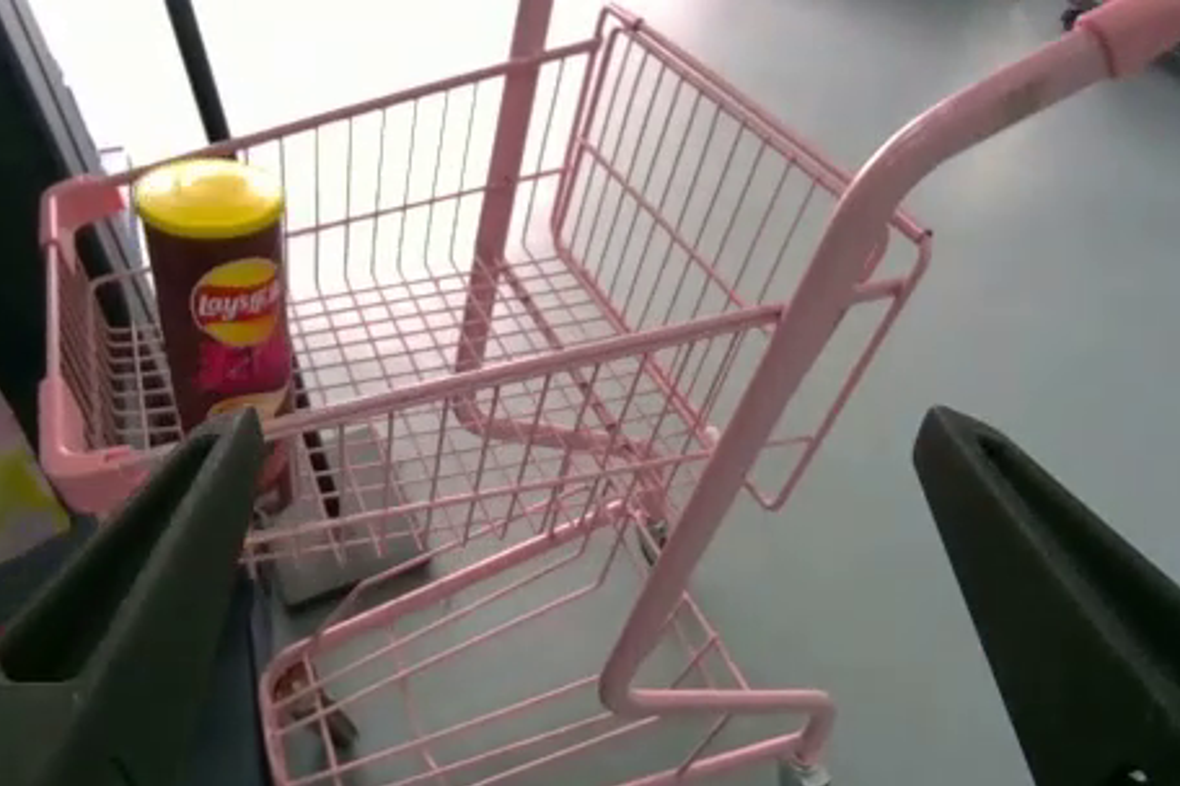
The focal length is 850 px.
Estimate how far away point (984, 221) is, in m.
2.038
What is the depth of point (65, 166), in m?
0.690
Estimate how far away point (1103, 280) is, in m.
1.880
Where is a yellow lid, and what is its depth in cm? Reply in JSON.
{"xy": [208, 197], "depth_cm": 39.8}
